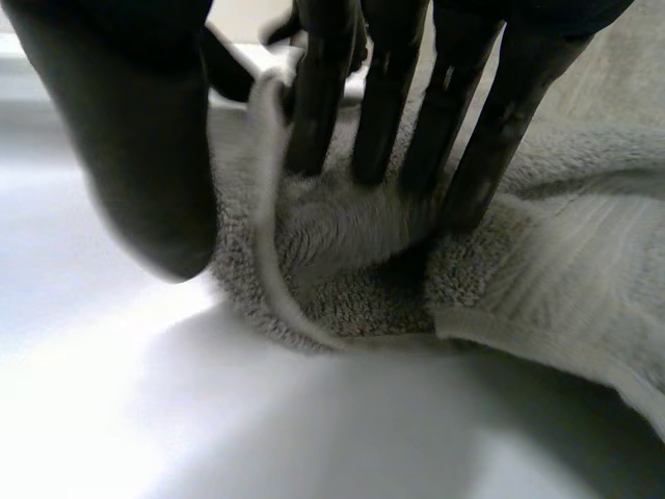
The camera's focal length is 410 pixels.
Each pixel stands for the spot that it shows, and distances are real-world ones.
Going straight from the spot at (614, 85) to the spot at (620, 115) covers 40 mm.
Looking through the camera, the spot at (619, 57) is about 518 mm away.
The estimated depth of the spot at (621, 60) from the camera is 518 mm.
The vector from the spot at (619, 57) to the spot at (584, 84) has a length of 46 mm.
